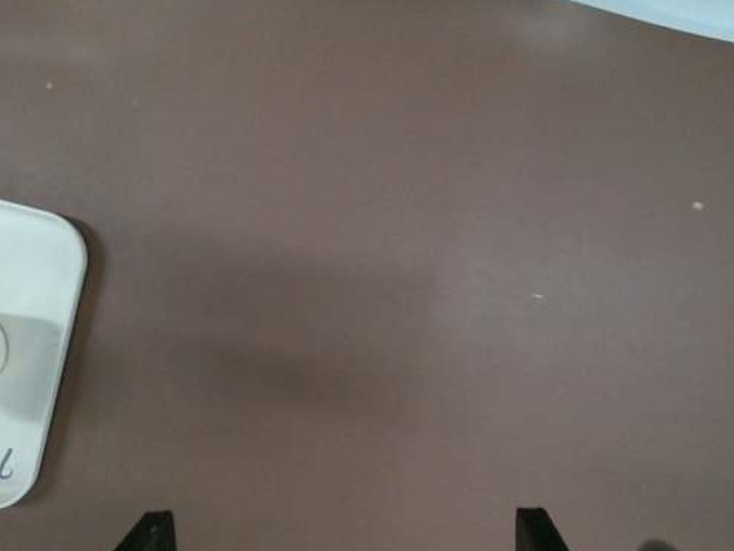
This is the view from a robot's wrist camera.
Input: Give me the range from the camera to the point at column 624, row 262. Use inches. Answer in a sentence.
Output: The camera sees the point at column 624, row 262 at a depth of 15.6 inches.
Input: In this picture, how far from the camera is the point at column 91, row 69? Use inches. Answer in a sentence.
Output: The point at column 91, row 69 sits 16.8 inches from the camera.
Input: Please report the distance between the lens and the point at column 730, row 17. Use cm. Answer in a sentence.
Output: The estimated depth of the point at column 730, row 17 from the camera is 39.6 centimetres.
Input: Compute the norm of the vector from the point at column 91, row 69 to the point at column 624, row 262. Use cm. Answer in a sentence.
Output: distance from the point at column 91, row 69 to the point at column 624, row 262 is roughly 40.4 centimetres
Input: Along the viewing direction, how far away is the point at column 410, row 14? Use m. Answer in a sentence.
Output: The range from the camera to the point at column 410, row 14 is 0.412 metres.
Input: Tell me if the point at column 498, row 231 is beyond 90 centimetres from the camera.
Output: Nope.
